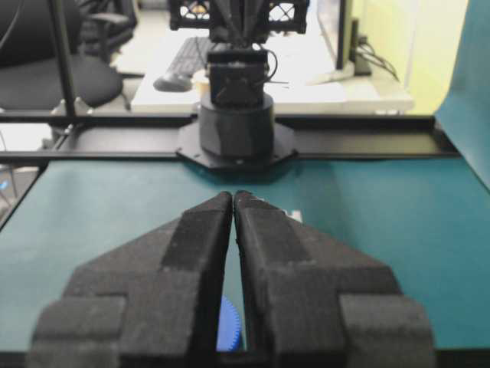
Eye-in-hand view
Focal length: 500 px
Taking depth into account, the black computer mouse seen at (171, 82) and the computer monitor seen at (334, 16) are 42.4 cm apart.
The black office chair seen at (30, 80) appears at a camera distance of 193.5 cm.
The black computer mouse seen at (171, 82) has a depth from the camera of 110.9 cm.
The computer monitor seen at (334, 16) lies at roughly 118.6 cm from the camera.
